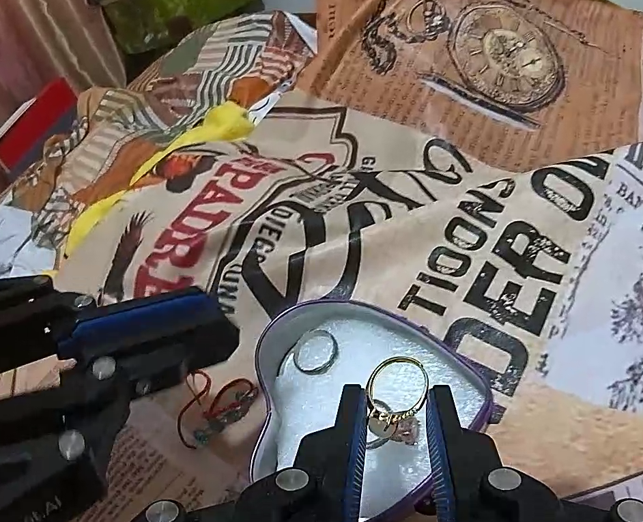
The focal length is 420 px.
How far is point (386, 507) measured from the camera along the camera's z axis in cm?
13.1

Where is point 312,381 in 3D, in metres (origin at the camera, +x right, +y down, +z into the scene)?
(-0.004, 0.051, 0.177)

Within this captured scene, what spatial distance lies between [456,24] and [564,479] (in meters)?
0.406

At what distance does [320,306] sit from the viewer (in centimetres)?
18.7

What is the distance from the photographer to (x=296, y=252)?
230mm

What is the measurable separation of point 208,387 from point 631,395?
8.17 inches

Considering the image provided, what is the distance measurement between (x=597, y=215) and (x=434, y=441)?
18.6cm

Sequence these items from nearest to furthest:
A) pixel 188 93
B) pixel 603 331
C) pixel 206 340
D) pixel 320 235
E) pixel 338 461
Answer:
pixel 338 461
pixel 206 340
pixel 603 331
pixel 320 235
pixel 188 93

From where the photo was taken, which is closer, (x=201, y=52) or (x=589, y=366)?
(x=589, y=366)

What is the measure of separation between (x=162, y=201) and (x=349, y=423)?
232 mm

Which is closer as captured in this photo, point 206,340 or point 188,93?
point 206,340

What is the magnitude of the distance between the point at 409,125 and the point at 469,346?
0.792 feet

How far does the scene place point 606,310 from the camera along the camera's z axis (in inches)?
6.80

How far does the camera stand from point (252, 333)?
8.67 inches

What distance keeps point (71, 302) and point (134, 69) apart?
5.684 ft

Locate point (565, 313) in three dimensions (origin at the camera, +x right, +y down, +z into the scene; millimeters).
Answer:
(117, 24, 179)

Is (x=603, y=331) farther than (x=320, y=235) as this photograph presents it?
No

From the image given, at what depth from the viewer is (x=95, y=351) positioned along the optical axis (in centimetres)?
12.7

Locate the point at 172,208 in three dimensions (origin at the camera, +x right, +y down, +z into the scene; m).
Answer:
(-0.101, -0.036, 0.271)

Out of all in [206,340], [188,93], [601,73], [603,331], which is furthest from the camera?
[188,93]

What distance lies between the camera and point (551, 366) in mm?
166

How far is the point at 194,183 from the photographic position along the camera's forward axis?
11.18 inches

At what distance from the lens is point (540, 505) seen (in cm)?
6.0
